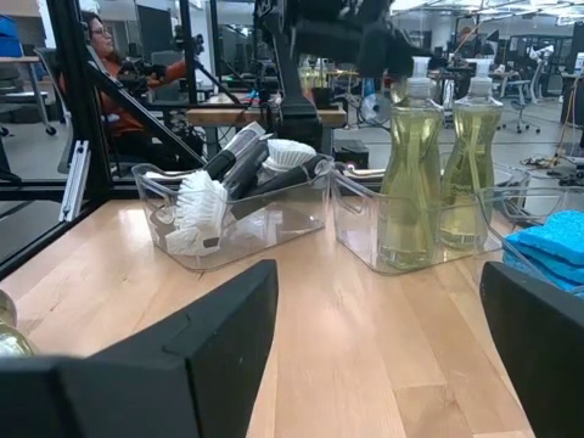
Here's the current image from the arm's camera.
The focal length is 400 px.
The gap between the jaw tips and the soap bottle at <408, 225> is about 15.3 inches.
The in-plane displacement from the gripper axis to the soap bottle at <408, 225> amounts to 2.8 inches to the right and 4.8 inches down.
